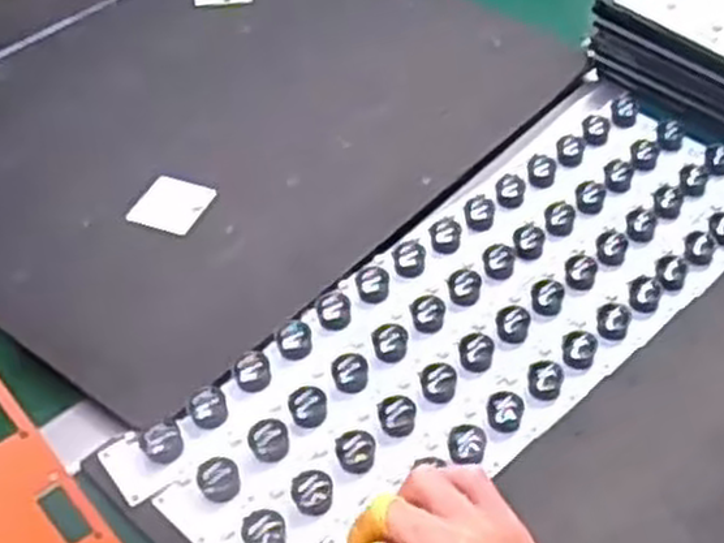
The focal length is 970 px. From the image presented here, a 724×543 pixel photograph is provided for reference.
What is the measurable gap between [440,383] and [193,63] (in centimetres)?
37.0

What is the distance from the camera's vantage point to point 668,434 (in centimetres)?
56.6

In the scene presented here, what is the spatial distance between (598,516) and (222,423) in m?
0.227

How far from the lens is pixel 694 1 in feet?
2.504

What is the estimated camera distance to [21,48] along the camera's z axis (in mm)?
847

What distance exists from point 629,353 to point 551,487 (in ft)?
0.392

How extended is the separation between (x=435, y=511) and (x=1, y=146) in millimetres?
461

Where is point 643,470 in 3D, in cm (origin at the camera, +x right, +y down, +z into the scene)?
(16.5, 11.6, 54.5)

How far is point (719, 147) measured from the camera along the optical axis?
708 mm

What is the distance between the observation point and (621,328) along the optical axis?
0.614m

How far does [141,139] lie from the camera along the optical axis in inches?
29.84

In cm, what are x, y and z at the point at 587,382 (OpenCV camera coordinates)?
(14.3, 6.9, 59.3)

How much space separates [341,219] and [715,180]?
11.04 inches

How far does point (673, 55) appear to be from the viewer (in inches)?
29.44

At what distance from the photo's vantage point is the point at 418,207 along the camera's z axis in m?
0.695

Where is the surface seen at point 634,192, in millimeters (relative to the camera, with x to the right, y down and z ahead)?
(203, -59, 700)

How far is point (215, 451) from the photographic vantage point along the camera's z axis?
1.916ft

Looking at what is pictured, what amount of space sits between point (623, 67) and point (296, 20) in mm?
278
